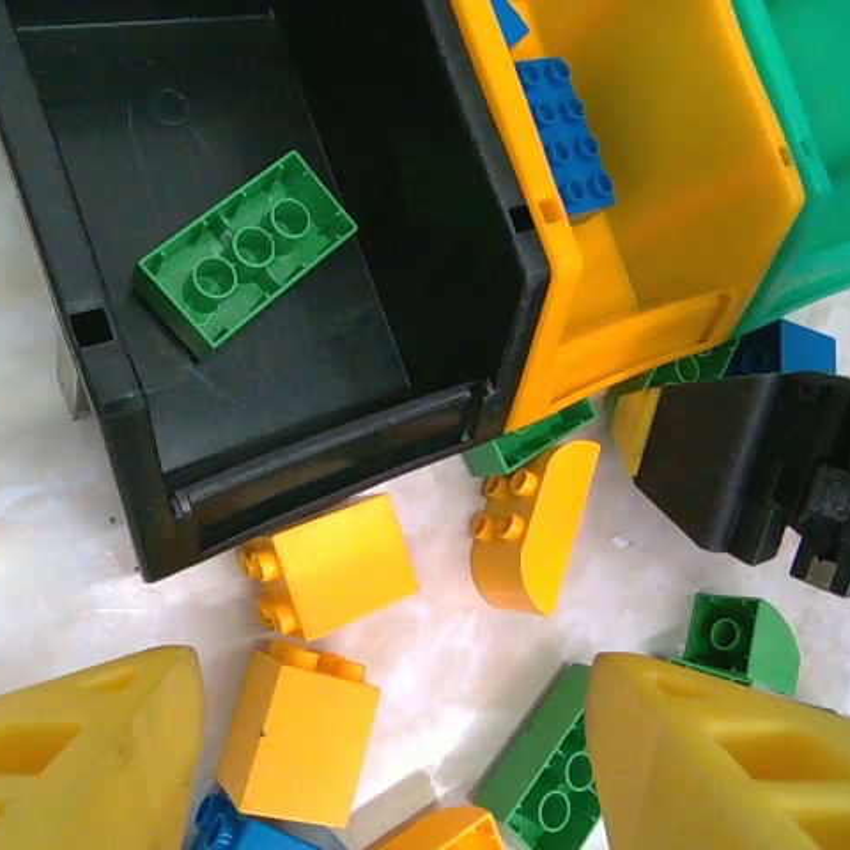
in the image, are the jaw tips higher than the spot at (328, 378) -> no
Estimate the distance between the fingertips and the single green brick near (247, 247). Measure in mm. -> 159mm
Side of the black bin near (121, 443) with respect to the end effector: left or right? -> left
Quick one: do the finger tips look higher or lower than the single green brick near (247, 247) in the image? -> lower
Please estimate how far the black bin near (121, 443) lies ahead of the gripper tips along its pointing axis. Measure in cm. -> 5.5cm
